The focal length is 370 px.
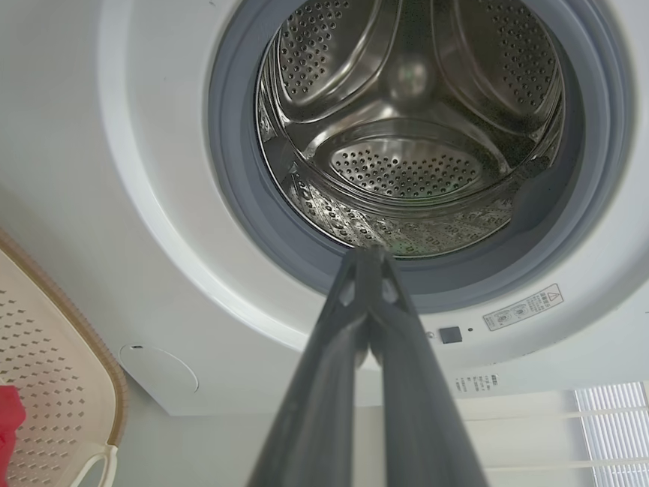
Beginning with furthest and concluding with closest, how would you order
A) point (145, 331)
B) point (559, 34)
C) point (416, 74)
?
point (416, 74)
point (145, 331)
point (559, 34)

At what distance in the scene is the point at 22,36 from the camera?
30.5cm

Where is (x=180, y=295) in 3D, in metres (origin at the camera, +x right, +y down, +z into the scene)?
(-0.159, 0.058, 0.436)

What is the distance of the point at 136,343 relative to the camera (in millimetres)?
513

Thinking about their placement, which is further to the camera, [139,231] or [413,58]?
[413,58]

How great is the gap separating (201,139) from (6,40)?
0.533ft

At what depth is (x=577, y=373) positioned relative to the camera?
37.2cm

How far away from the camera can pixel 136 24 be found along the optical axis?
0.297 m

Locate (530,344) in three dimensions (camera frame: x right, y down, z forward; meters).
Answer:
(0.219, 0.110, 0.373)

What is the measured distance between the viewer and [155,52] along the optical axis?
1.007 feet

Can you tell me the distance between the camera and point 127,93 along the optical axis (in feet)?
1.086

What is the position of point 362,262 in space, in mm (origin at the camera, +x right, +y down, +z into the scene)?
(10, 5, 99)

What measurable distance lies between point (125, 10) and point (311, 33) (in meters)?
0.401

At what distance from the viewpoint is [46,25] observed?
29.4cm

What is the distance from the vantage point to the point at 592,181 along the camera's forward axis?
0.274m

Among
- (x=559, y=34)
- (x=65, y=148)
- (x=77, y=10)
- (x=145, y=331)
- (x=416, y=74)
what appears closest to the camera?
(x=559, y=34)

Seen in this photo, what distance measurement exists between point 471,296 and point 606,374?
0.592 ft

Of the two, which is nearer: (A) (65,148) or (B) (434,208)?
(A) (65,148)

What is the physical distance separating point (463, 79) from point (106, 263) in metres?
0.579

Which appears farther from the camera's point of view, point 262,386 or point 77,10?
point 262,386

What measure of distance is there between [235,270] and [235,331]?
7.9 cm

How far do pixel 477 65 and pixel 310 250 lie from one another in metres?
0.429

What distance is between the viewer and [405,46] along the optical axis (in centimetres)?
58.7
